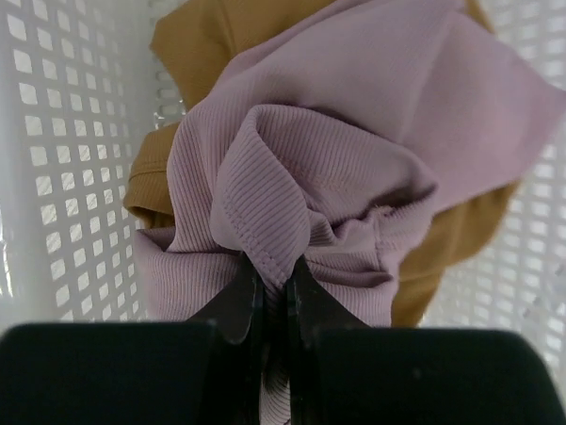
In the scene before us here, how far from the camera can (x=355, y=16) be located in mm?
116

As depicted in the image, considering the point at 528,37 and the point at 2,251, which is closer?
the point at 2,251

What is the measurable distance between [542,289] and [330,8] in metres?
0.186

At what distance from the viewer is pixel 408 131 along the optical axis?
120mm

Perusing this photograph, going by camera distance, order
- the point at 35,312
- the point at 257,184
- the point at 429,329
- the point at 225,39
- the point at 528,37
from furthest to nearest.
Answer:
the point at 528,37, the point at 225,39, the point at 35,312, the point at 257,184, the point at 429,329

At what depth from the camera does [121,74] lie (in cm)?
18.2

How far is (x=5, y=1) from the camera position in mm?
110

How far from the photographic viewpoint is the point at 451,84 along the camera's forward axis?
0.391 ft

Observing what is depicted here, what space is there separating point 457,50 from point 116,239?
161mm

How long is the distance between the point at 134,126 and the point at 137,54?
3.9cm

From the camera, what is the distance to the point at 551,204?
19.2cm

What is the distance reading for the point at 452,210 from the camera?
0.621 ft

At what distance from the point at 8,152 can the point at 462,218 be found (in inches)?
7.85

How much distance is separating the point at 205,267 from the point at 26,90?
0.082 meters

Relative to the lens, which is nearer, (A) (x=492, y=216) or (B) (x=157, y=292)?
(B) (x=157, y=292)

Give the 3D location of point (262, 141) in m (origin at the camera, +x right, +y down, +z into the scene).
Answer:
(-0.006, -0.020, 0.102)

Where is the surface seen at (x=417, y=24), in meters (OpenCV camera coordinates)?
(0.042, -0.058, 0.113)

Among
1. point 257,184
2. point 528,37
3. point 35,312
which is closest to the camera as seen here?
point 257,184

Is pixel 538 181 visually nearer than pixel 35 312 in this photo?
No

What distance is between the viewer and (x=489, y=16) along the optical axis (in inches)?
7.96

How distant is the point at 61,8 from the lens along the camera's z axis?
136 millimetres

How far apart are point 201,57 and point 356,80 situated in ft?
0.317

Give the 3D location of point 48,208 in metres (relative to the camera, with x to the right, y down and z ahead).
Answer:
(-0.082, -0.001, 0.127)
